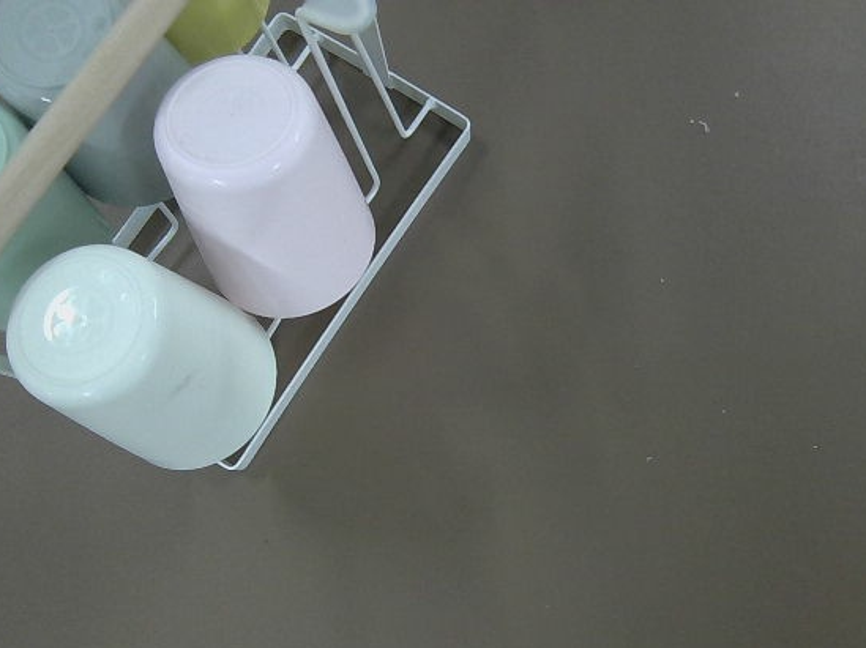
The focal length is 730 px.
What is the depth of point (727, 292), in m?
0.390
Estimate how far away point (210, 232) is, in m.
0.266
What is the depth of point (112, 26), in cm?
24.3
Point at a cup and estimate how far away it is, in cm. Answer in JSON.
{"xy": [265, 188], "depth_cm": 24.9}
